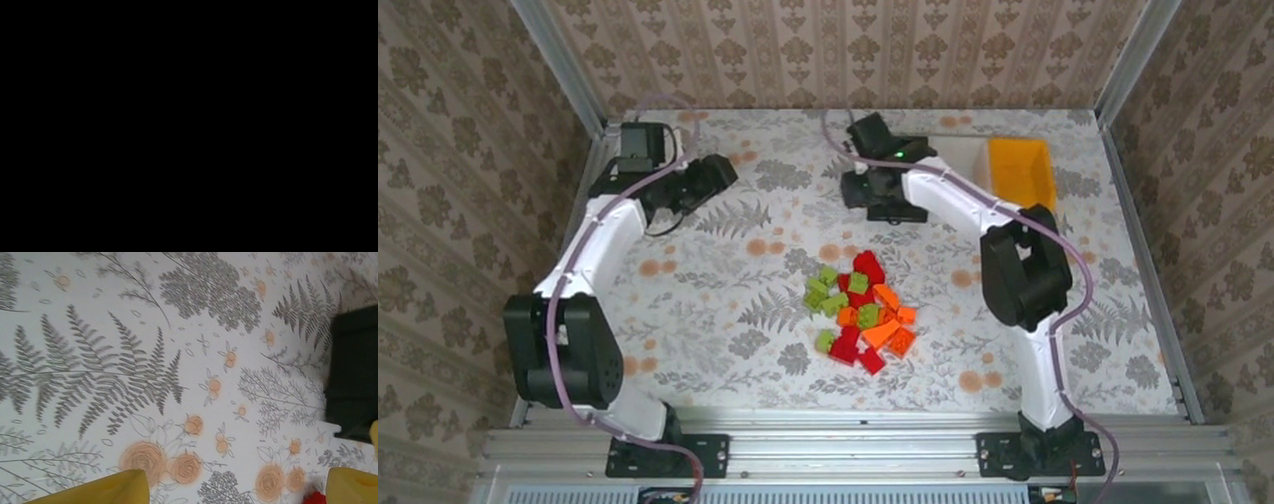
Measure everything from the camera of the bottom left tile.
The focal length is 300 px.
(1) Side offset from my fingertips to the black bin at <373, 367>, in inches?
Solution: Should be 6.3 inches to the right.
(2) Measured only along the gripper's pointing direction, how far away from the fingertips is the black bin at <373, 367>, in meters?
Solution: The black bin at <373, 367> is 0.244 meters ahead.
